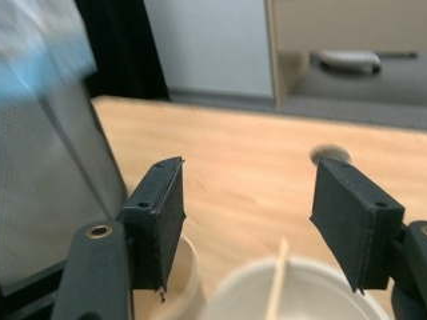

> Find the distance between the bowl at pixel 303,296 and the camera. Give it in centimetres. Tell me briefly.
The depth is 23.7 cm.
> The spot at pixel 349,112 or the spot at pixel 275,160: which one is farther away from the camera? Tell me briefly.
The farther one is the spot at pixel 349,112.
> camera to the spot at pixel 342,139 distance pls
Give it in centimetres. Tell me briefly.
40.8 cm from the camera.
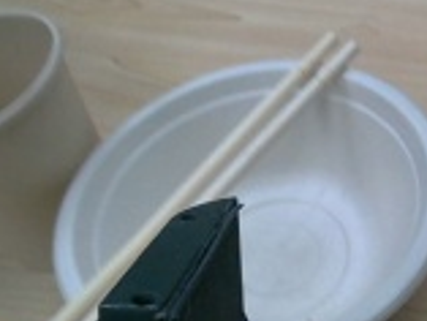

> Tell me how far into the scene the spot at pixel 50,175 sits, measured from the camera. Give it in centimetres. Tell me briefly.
That's 23.0 cm.
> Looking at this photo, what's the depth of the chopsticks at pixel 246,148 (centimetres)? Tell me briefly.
About 24.3 cm from the camera.
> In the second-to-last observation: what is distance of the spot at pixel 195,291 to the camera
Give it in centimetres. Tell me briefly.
It's roughly 19.6 cm from the lens.
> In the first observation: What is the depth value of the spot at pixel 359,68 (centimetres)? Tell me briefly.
180.8 cm, roughly.
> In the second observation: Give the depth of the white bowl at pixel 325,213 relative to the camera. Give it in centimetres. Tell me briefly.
Roughly 24.6 cm.
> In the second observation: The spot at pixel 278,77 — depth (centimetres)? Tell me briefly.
Roughly 24.6 cm.
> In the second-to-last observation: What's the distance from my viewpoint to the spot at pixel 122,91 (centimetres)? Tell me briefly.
The camera is 173.0 cm from the spot at pixel 122,91.
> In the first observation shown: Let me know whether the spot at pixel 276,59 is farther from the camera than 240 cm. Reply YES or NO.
NO.
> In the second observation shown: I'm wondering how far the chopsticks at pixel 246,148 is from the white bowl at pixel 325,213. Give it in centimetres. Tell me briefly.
Roughly 4.3 cm.
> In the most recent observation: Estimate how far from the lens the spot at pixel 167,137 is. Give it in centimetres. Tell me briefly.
I'd say 24.9 cm.
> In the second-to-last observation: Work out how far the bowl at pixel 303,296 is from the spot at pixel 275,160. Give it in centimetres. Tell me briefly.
Around 20.0 cm, point to point.
